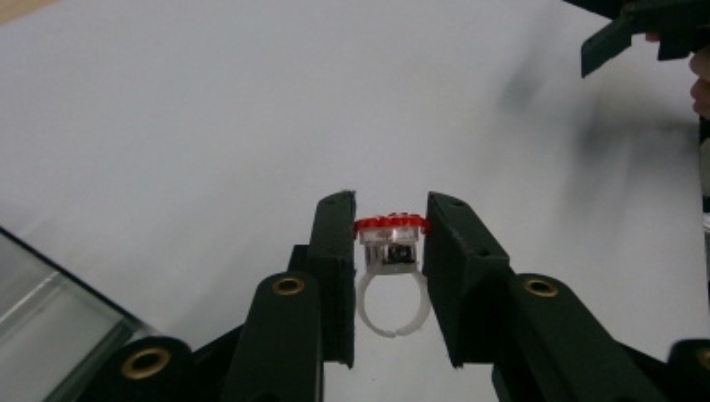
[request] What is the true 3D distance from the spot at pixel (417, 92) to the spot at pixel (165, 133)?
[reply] ~0.187 m
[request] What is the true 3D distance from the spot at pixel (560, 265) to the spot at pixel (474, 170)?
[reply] ~0.082 m
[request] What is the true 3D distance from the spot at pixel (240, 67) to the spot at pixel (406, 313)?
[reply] ~0.214 m
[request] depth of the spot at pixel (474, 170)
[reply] ~0.273 m
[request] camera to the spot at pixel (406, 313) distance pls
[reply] ~0.208 m
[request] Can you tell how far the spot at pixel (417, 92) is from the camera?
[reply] ~0.309 m
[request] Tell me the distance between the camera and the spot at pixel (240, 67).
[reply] ~0.291 m
